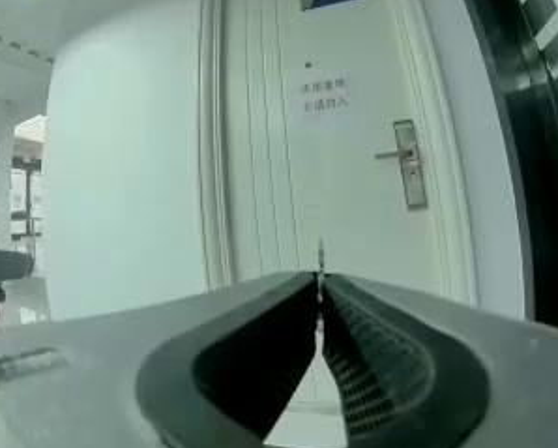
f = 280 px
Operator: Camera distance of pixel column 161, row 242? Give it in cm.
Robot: about 136.2 centimeters
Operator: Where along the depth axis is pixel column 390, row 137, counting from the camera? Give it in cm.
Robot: about 95.5 centimeters
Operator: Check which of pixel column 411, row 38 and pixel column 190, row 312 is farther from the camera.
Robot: pixel column 411, row 38
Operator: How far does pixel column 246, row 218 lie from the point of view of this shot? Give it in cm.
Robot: about 122.9 centimeters
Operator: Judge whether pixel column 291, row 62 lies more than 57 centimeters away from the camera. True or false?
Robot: true
